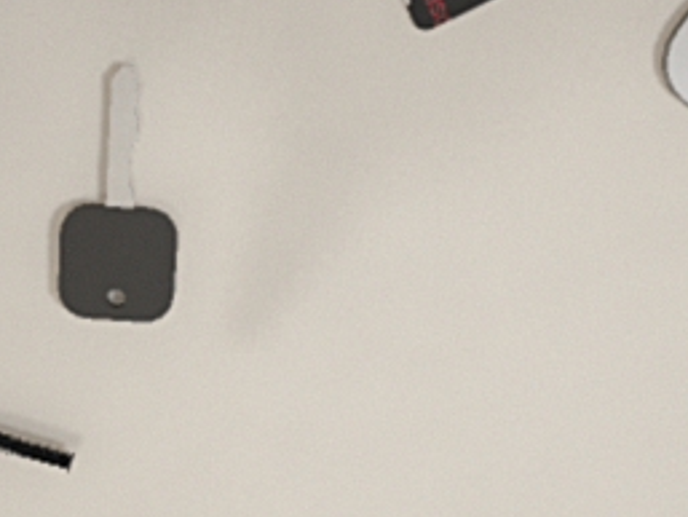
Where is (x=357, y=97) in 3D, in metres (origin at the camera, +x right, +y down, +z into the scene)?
(0.003, -0.034, 0.205)

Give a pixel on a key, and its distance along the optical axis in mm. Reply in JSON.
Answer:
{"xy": [119, 234], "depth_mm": 201}

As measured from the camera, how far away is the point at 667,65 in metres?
0.210

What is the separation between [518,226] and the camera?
216 millimetres

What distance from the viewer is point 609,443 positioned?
232 millimetres

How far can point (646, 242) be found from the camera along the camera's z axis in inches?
8.72

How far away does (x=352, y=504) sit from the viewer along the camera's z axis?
0.742 ft

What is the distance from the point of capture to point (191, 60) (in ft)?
0.651

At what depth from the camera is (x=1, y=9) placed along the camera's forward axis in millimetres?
191

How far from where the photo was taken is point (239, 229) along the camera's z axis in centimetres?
20.8
